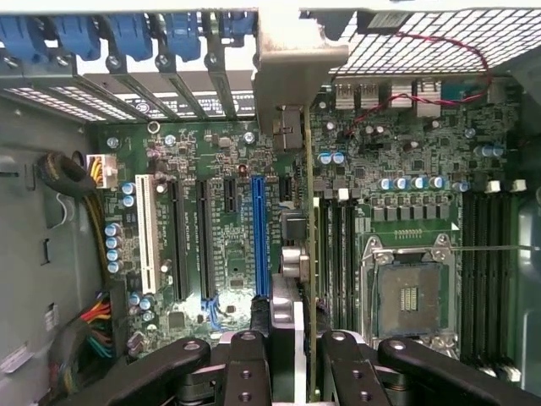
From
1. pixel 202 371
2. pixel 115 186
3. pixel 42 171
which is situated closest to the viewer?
pixel 202 371

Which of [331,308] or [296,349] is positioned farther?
[331,308]

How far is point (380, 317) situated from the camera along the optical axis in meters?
0.26

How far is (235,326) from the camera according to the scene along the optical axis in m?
0.26

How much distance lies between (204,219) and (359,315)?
0.465 ft

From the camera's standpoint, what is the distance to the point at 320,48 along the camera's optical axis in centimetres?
9.2

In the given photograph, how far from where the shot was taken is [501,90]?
0.748 feet

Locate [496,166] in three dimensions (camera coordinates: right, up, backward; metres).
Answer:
(0.178, 0.032, -0.258)

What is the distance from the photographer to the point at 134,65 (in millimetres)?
138

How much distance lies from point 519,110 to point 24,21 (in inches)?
12.35

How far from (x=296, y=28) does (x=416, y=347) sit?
9.9cm

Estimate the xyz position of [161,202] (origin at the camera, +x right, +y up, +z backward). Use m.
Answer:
(-0.080, 0.003, -0.247)

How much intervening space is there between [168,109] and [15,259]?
0.12 metres

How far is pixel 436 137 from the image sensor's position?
25.5 centimetres

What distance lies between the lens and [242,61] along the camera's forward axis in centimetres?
14.2

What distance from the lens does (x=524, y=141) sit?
0.25 metres

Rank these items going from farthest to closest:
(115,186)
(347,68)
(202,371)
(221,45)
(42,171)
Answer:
1. (115,186)
2. (347,68)
3. (42,171)
4. (221,45)
5. (202,371)

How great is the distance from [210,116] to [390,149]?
0.14 meters

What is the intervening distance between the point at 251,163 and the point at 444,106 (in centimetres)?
15.4

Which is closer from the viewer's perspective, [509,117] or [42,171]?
[42,171]

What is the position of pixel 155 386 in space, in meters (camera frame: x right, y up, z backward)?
(-0.029, -0.046, -0.084)

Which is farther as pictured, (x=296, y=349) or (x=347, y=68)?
(x=347, y=68)

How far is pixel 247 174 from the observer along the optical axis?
9.81 inches
